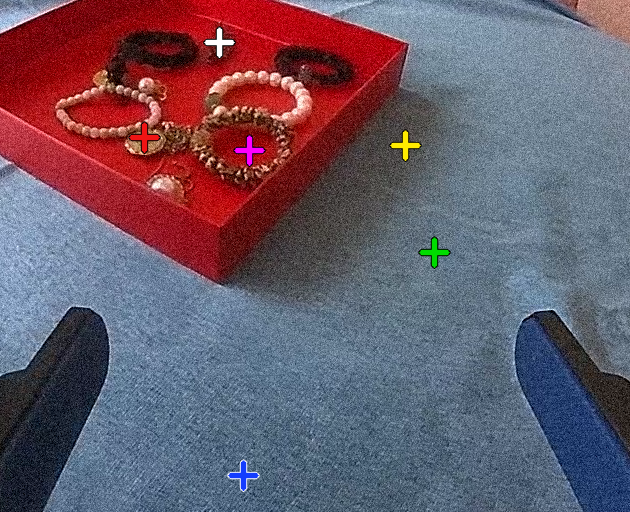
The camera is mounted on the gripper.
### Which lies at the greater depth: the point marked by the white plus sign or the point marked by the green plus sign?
That would be the point marked by the white plus sign.

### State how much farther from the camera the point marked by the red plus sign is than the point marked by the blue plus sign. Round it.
Roughly 12 cm farther from the camera.

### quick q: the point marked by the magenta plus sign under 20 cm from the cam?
No.

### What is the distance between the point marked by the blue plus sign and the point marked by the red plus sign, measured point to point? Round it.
My estimate is 20 cm.

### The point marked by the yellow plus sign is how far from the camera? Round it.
35 cm, roughly.

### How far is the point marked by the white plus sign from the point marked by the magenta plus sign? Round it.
Straight line: 13 cm.

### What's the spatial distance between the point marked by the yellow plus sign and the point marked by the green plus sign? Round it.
They're about 10 cm apart.

